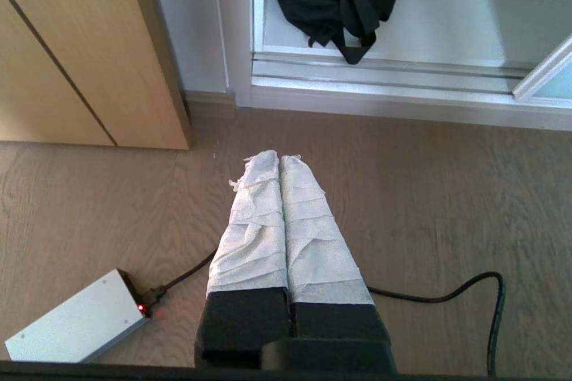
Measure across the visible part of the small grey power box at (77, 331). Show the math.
True span ≈ 10.6 cm
Edges: (60, 305), (94, 356)
Apparent span = √((94 - 60)² + (356 - 305)²) = 61 px
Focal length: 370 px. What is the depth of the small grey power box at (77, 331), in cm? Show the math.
Distance = focal length × true span / apparent span = 370 × 10.6 / 61 = 64.3 cm
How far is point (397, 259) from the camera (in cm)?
69.1
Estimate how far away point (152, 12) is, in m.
0.478
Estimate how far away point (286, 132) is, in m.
0.802
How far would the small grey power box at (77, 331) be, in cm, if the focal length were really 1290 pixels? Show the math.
Distance = focal length × true span / apparent span = 1290 × 10.6 / 61 = 224.2 cm
